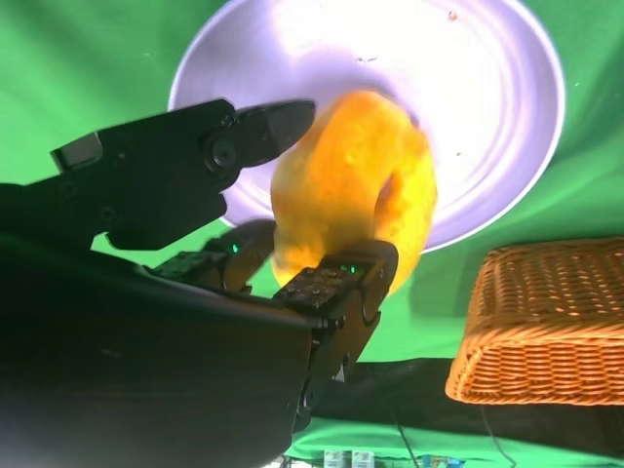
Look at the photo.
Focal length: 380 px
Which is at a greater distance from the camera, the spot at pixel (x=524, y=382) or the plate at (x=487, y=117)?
The spot at pixel (x=524, y=382), it's more distant.
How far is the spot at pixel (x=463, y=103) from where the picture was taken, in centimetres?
19.3 cm or so.
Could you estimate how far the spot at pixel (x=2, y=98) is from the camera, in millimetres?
Around 204 mm.
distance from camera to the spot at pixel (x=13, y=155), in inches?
9.3 in, roughly.
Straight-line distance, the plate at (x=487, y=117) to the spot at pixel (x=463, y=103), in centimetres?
Roughly 1.7 cm.
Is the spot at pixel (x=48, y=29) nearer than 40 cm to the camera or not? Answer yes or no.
yes
